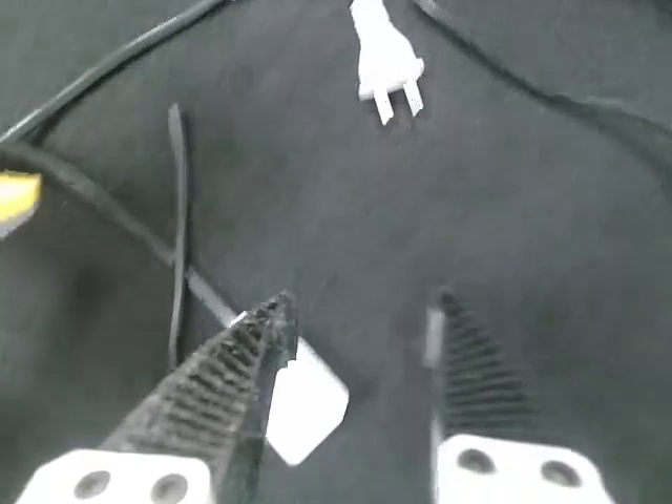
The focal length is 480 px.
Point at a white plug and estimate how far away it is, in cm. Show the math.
Pixel: (391, 67)
Endpoints: (359, 63), (417, 57)
Span in pixels = sqrt((417 - 359)**2 + (63 - 57)**2) = 58 px
Actual span ~ 2.4 cm
Depth = focal length * actual span / span in pixels = 480 * 2.4 / 58 = 19.9 cm
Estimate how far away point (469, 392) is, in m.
0.091
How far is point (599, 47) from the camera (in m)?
0.203
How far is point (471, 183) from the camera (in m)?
0.203
